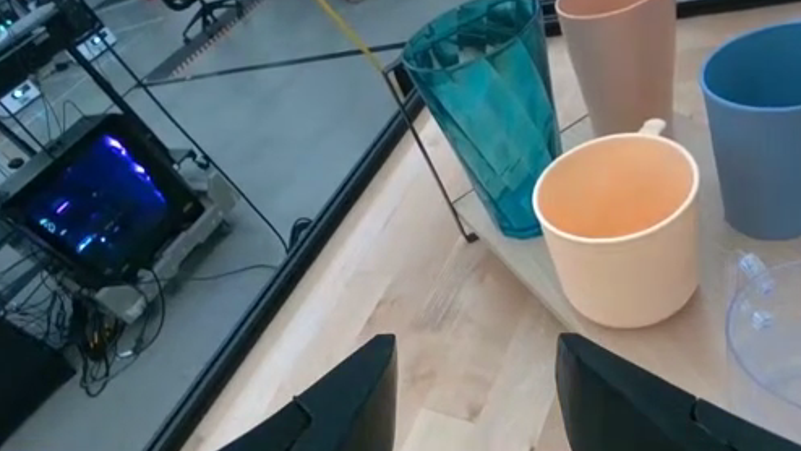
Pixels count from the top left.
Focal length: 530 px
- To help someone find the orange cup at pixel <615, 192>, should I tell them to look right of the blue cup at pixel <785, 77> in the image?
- no
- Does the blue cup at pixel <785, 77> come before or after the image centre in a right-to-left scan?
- before
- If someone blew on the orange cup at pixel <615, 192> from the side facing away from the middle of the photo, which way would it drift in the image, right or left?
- left
